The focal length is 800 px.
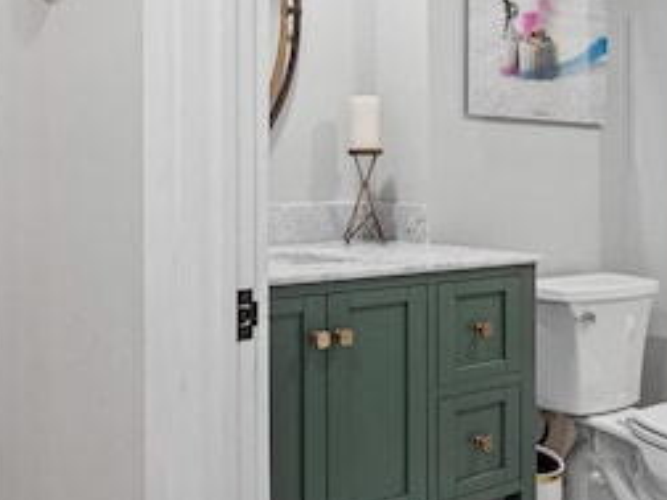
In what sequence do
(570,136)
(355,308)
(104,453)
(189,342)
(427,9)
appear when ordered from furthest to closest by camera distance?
(570,136)
(427,9)
(355,308)
(104,453)
(189,342)

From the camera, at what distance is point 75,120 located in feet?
4.62

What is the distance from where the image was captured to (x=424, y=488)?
1804 mm

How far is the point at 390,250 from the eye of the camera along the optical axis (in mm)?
2113

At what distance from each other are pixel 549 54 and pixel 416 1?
54cm

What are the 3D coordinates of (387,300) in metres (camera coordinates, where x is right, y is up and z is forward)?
(0.10, -0.10, 1.70)

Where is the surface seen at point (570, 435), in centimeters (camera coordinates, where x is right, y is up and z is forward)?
(72, -57, 265)

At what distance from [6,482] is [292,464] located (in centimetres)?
78

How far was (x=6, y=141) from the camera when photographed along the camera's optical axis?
5.94 feet

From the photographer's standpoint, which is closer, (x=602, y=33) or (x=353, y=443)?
(x=353, y=443)

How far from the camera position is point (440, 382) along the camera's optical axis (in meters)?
1.81

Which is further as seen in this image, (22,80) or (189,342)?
(22,80)

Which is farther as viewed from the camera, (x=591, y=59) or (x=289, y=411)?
(x=591, y=59)

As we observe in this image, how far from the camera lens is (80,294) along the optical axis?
4.63 feet

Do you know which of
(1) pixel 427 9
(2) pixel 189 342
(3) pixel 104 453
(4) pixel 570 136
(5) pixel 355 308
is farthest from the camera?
(4) pixel 570 136

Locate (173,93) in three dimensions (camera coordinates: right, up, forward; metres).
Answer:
(-0.23, 0.22, 1.08)

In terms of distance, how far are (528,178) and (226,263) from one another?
1701 millimetres

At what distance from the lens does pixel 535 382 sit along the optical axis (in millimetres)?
2204

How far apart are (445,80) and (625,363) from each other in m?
0.97

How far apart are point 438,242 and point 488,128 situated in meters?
0.40

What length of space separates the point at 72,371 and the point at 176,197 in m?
0.55

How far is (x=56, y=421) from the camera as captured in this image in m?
1.55

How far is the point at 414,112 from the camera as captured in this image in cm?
238
